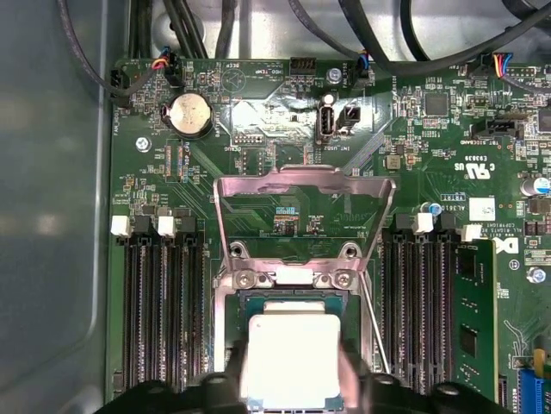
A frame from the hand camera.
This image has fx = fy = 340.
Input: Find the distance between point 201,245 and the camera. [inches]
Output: Point 201,245 sits about 6.5 in away.
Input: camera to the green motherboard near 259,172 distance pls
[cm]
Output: Depth: 16.9 cm.
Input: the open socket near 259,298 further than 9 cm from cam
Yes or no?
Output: Yes
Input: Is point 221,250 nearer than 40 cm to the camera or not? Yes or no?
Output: Yes
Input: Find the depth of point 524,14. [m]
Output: The camera is 0.163 m from point 524,14.
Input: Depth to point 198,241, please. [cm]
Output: It's about 16.4 cm away.
